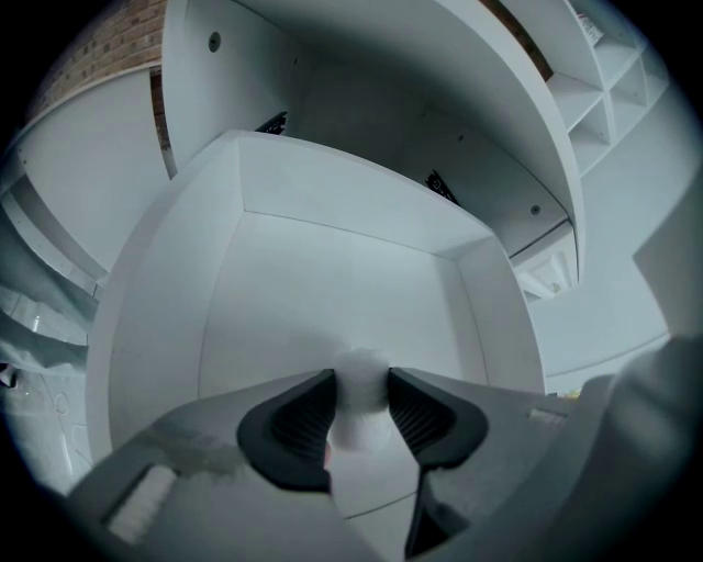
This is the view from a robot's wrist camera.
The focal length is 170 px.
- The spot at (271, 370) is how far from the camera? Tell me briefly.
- 10.7 centimeters, roughly.
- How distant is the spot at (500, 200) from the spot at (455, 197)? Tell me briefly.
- Straight line: 9.6 centimeters.
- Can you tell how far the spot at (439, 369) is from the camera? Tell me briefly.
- The depth is 15.8 centimeters.
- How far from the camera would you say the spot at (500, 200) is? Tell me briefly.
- 20.2 centimeters, roughly.
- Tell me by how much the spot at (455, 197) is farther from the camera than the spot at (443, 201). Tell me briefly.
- Looks like 11.6 centimeters.
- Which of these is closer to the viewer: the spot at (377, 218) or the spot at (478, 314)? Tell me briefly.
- It looks like the spot at (377, 218) is nearer.
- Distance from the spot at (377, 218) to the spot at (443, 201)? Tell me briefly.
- About 8.0 centimeters.
